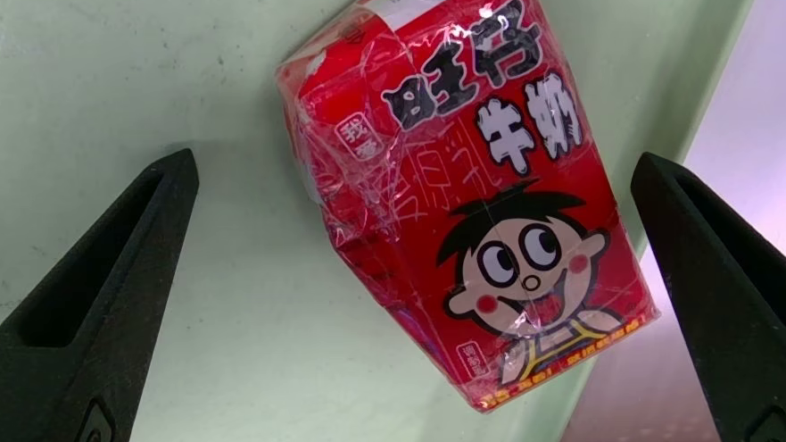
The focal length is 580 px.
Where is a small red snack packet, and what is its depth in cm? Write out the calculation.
Position in the image: (447, 152)
Edge pixels: (330, 239), (589, 127)
Span in the image = √((589 - 330)² + (239 - 127)²) = 282 px
Real span ≈ 5.6 cm
Depth = focal length × real span / span in the image = 580 × 5.6 / 282 = 11.5 cm
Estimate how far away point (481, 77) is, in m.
0.104
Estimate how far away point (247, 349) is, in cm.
14.7
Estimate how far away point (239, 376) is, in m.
0.149
